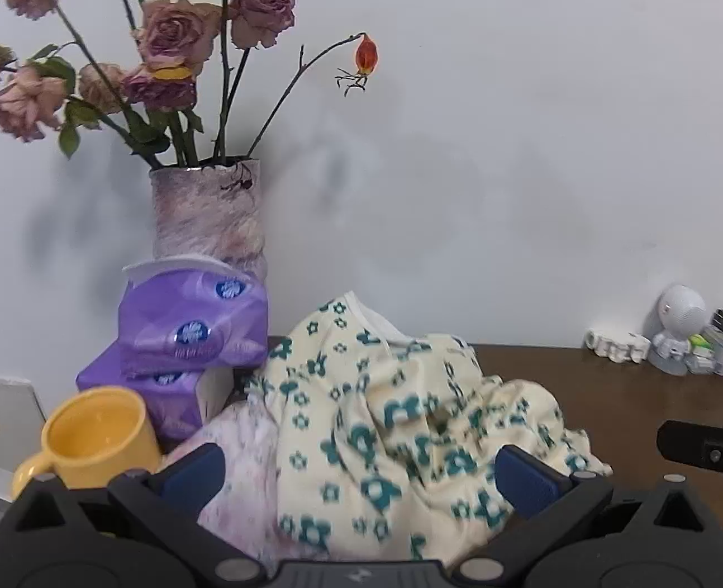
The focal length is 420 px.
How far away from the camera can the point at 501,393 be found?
1.125ft

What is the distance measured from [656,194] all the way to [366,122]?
432 mm

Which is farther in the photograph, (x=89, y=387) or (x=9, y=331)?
(x=9, y=331)

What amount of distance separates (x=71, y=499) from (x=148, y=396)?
29.5 centimetres

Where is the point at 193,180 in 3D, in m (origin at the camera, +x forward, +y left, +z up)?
(0.387, 0.168, 0.118)

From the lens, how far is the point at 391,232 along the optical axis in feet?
1.76

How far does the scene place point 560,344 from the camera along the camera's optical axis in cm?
59.1

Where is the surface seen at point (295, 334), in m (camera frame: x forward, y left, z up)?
(0.431, 0.069, -0.042)

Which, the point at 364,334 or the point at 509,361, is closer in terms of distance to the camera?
the point at 364,334

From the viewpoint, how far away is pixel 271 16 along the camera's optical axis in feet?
0.96

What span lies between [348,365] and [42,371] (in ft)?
2.17

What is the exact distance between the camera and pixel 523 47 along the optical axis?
43.6cm

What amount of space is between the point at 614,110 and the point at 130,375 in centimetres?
65.6

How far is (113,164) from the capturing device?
19.52 inches

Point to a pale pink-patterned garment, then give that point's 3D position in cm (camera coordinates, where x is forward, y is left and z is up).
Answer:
(245, 471), at (27.8, 8.7, -12.8)

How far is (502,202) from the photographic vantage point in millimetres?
517

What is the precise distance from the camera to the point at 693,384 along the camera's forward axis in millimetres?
491
